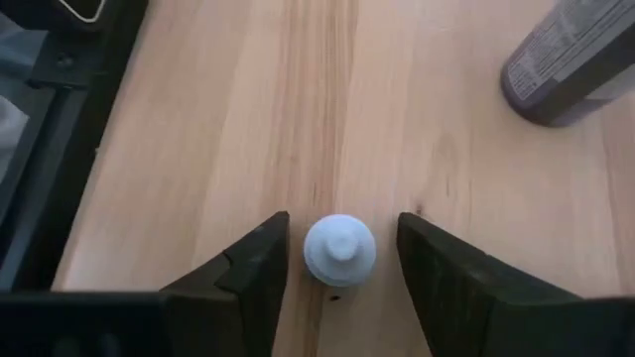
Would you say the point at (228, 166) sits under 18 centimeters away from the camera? Yes
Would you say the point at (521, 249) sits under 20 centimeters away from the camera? Yes
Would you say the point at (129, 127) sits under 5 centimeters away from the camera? No
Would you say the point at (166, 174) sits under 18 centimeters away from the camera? Yes
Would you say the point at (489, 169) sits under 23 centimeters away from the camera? Yes
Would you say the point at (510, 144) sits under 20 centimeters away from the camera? Yes
